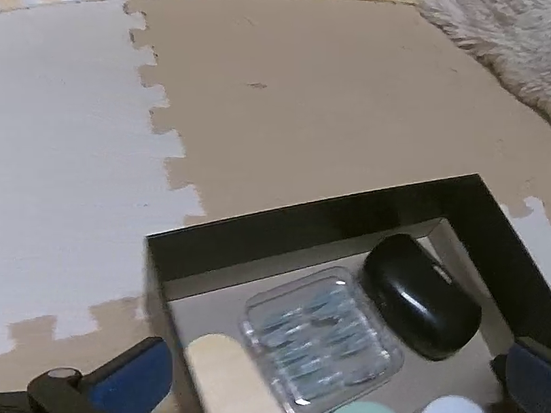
1. Trimming one side off the image so that the black mouse stays in, which side goes, the right or left?
(1) right (2) left
2
2. Want the black mouse farther from the image centre? Push it from which side, right or left?
(1) right (2) left
2
